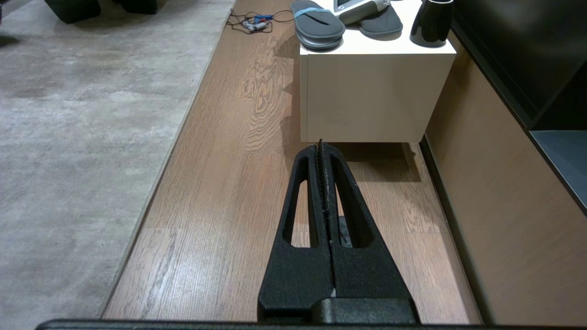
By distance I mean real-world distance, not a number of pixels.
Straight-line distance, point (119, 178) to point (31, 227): 26.6 cm.
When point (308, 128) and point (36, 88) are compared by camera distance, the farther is point (36, 88).
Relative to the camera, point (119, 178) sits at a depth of 98.6 cm.
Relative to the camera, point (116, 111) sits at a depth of 123.4 cm.
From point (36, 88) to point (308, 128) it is 133.0 cm.
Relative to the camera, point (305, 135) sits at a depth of 92.0 cm.
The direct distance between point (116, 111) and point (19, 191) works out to 44.6 cm.
